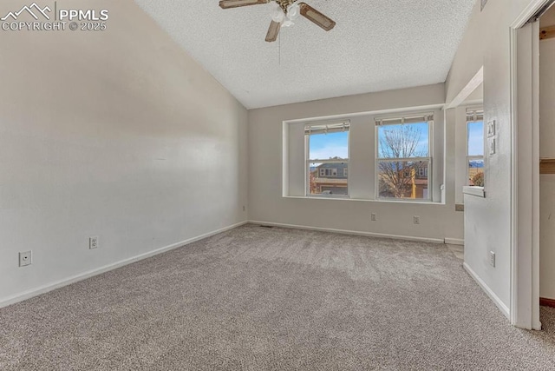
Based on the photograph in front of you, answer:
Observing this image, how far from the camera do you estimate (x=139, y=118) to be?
2914 mm

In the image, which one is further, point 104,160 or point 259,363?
point 104,160

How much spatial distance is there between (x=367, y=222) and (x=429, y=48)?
2687 mm

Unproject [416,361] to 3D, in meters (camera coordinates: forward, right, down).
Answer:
(1.31, 0.78, 0.98)

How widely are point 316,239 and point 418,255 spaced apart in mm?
1454

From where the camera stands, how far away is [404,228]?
3.88 m

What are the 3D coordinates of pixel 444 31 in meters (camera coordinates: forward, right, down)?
(2.77, 1.97, -1.81)

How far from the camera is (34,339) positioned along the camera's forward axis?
4.88 ft

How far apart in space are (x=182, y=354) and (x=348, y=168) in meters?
3.88

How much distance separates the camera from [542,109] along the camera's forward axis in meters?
1.77

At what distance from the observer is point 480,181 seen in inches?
137

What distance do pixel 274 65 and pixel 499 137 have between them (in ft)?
9.64

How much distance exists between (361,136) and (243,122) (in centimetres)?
241

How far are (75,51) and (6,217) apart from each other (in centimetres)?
166

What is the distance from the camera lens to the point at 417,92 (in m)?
3.75

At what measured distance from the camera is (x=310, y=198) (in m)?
4.57

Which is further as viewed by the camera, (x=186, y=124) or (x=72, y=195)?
(x=186, y=124)

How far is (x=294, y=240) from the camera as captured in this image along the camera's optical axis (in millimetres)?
3857

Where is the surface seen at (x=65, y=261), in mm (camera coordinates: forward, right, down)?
(2260, -2045, 736)

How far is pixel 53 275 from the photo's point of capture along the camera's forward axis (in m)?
2.18

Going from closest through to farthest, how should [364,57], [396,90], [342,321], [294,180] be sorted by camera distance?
[342,321] → [364,57] → [396,90] → [294,180]

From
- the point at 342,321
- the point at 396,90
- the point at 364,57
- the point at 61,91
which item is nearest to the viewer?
the point at 342,321

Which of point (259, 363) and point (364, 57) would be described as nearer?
point (259, 363)
